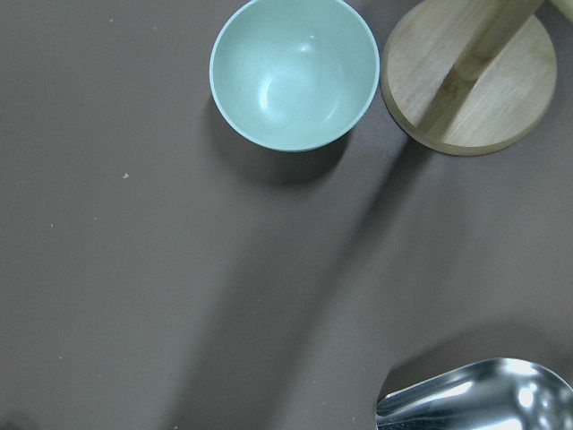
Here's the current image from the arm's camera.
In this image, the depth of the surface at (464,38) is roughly 37.2 centimeters.
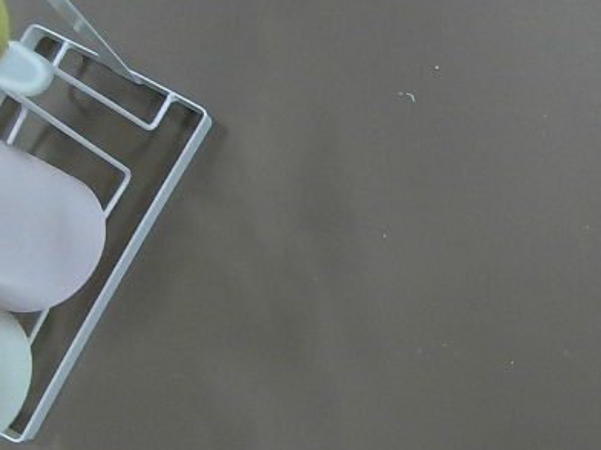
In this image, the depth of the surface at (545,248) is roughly 41.8 centimeters.
